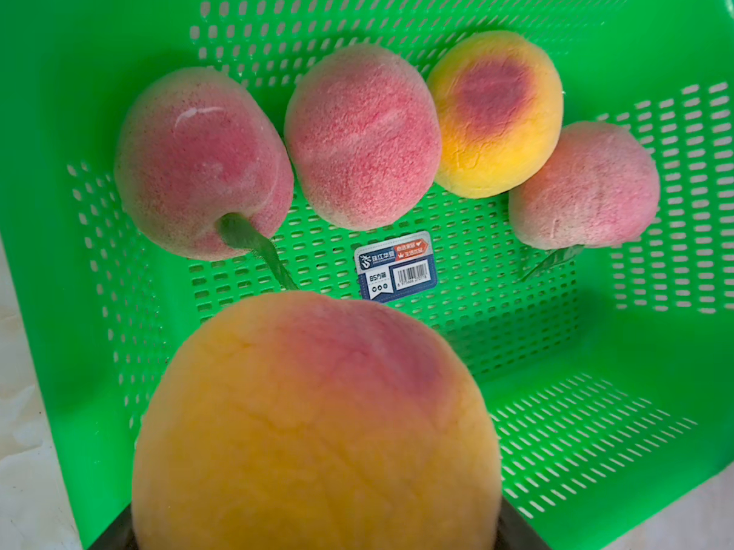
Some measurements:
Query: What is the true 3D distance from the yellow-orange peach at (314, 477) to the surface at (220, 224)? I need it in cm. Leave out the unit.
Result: 11.2
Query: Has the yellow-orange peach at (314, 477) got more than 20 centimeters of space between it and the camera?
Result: No
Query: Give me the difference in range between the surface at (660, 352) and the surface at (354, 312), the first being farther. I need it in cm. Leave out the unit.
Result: 22.0
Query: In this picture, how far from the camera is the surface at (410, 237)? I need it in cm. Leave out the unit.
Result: 25.9
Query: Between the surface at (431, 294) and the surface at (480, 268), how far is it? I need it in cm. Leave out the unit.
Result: 4.1
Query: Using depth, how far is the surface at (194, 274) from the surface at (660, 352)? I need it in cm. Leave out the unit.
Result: 30.5
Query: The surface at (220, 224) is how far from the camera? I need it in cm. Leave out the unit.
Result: 15.3
